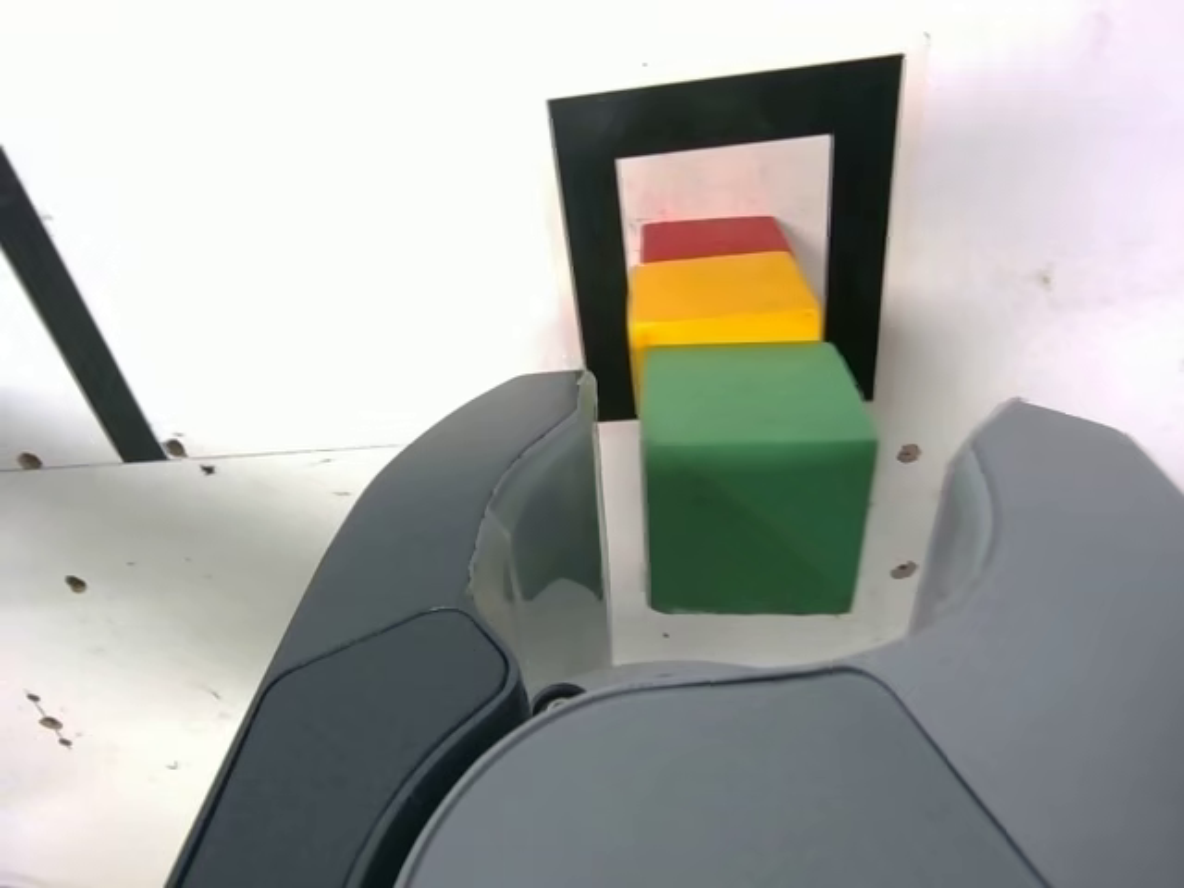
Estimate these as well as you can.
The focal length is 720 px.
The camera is 8.8 inches above the table.
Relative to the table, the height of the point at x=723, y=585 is 5.1 inches.
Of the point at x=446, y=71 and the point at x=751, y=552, the point at x=751, y=552 is higher.
